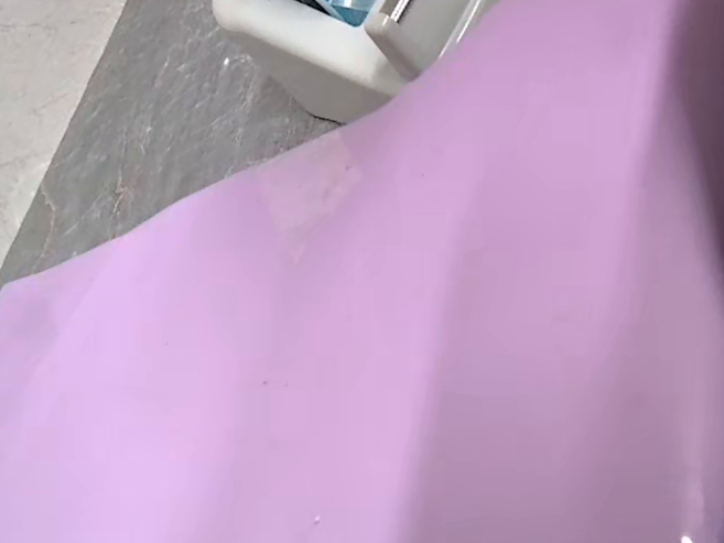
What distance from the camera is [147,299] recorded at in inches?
6.75

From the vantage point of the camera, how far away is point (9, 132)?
529 millimetres

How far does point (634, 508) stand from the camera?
0.221ft

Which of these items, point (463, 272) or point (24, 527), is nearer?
point (463, 272)

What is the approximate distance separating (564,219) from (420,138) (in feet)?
0.117

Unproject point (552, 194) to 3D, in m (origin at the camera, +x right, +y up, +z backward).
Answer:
(0.023, 0.009, -0.086)

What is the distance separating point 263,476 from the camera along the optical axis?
4.66 inches

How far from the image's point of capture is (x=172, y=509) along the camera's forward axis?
0.440ft

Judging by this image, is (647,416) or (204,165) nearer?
(647,416)

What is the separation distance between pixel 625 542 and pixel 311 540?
0.156 ft

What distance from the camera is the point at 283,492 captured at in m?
0.112

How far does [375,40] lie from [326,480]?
0.495ft

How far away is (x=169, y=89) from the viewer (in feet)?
1.410

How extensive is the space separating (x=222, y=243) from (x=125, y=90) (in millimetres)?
340

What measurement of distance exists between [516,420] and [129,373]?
10.3 cm

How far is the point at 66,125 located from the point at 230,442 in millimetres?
463

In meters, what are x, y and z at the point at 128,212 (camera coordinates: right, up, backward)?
(-0.106, 0.026, -0.400)

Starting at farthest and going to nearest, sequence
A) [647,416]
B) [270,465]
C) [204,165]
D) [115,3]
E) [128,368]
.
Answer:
[115,3]
[204,165]
[128,368]
[270,465]
[647,416]

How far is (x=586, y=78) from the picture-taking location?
8.7cm

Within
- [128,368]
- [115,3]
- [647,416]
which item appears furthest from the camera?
[115,3]

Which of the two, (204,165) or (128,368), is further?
(204,165)

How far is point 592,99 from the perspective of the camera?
0.085 m

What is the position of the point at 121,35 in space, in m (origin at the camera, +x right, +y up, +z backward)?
(-0.138, 0.134, -0.516)
